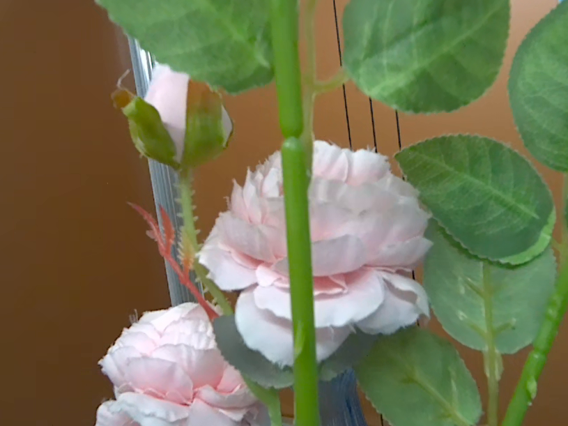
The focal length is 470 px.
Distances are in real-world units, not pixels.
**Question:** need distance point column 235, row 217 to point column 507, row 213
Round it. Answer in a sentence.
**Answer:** The real-world distance between point column 235, row 217 and point column 507, row 213 is approximately 9 cm.

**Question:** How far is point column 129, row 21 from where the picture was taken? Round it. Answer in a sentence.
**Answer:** Relative to the camera, point column 129, row 21 sits at a depth of 8 cm.

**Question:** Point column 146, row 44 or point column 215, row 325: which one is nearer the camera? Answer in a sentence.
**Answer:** Between point column 146, row 44 and point column 215, row 325, the one closer to the camera is point column 146, row 44.

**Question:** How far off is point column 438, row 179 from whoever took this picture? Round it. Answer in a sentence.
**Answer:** From the viewpoint of this photo, point column 438, row 179 is 16 cm away.

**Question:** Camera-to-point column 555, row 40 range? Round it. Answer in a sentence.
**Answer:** In this image, the depth of point column 555, row 40 is roughly 16 cm.

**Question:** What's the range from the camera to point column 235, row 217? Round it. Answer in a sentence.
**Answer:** The range from the camera to point column 235, row 217 is 14 cm.

